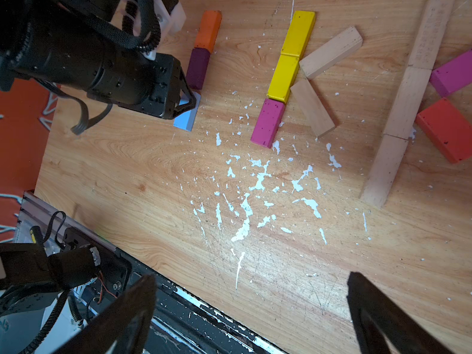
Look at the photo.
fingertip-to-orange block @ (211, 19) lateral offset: left: 7.3 centimetres
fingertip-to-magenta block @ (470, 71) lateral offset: right: 22.4 centimetres
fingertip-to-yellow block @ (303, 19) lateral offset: right: 6.7 centimetres
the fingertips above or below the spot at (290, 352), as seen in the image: above
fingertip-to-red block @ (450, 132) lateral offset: right: 20.4 centimetres
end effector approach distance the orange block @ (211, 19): 34.4 centimetres
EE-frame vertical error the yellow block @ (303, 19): up: 13.8 centimetres
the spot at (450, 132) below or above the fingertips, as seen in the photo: above
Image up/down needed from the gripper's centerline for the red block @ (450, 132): up
